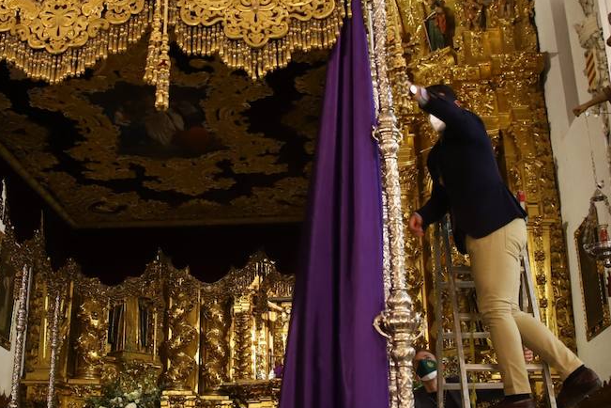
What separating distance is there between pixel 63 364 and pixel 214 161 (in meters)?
5.15

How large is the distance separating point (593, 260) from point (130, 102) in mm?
5707

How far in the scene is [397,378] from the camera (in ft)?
11.3

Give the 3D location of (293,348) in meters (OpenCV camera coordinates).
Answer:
(-0.06, 0.62, 3.73)

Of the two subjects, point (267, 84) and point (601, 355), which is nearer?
point (267, 84)

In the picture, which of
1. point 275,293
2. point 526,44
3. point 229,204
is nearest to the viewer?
point 229,204

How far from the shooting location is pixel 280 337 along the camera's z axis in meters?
10.6

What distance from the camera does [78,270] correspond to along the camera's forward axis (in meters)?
7.68

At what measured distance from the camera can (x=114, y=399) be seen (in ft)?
27.0

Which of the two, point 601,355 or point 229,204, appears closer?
point 229,204

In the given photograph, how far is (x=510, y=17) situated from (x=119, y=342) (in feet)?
21.1

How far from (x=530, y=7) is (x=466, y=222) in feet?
25.0

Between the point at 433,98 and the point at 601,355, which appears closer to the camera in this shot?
the point at 433,98

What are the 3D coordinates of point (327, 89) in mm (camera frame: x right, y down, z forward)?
(99, -547, 4102)

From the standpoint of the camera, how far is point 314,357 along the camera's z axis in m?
3.66

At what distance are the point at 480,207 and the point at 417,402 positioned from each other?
1.26 metres

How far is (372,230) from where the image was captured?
145 inches

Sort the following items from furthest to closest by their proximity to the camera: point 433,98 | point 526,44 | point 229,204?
point 526,44 → point 229,204 → point 433,98

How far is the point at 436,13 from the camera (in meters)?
11.5

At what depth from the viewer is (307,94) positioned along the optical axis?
17.6ft

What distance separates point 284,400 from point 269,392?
6.58 meters

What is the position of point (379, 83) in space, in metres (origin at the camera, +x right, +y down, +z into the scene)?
(0.33, -0.55, 3.94)

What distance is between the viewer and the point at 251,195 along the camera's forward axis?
7180 mm
